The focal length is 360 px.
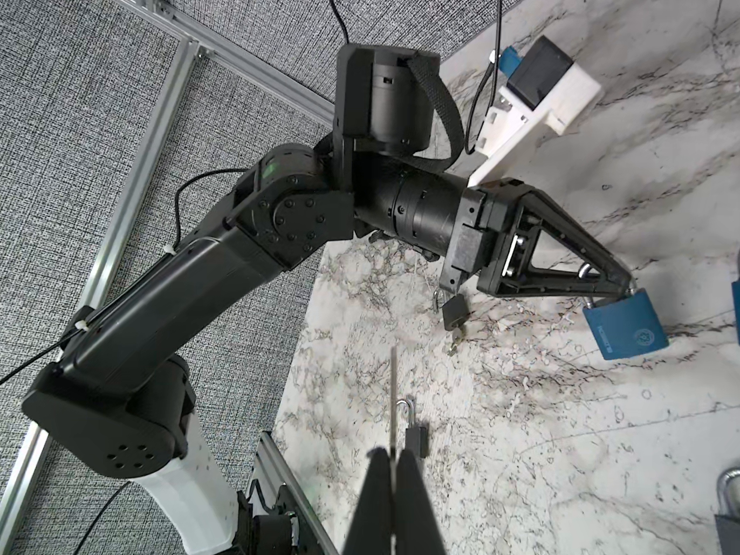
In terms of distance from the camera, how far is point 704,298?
0.208 m

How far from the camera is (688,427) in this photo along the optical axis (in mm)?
201

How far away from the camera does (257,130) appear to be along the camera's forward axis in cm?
86.5

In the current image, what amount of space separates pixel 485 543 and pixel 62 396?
1.118 ft

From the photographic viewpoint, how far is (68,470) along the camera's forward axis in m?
0.708

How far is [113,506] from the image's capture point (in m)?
0.741

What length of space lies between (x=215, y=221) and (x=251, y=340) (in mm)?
637

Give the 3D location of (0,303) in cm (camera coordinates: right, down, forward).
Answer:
(-62.9, 4.0, 67.5)

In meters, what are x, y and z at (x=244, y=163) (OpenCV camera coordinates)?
(-0.287, -0.250, 0.854)

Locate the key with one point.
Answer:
(394,396)

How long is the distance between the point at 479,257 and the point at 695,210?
6.00 inches

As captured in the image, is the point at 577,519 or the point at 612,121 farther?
the point at 612,121

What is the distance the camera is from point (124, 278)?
0.760 meters

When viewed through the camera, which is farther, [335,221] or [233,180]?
[233,180]

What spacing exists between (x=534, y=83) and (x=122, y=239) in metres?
0.782

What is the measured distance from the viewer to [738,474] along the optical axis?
175 mm

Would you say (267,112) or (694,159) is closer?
(694,159)

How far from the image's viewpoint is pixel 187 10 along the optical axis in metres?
0.745
